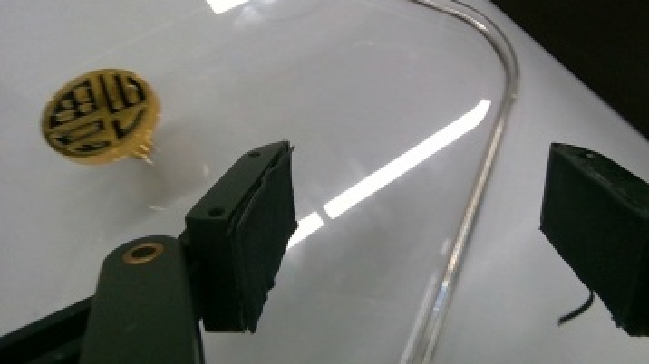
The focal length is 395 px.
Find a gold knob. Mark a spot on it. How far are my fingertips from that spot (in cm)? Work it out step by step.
Where the fingertips would meet: at (417, 173), depth ≈ 11.4 cm
Gold knob: at (99, 114), depth ≈ 12.2 cm
Forward = object depth − fingertip depth = 12.2 − 11.4 = 0.8 cm
Right of the fingertips ≈ -9.9 cm
Down from the fingertips ≈ -1.7 cm
Distance = √(forward² + right² + down²) = √(0.8² + (-9.9)² + (-1.7)²) = 10.1 cm
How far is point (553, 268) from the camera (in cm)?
14.6
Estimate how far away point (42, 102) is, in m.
0.17
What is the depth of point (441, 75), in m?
0.18
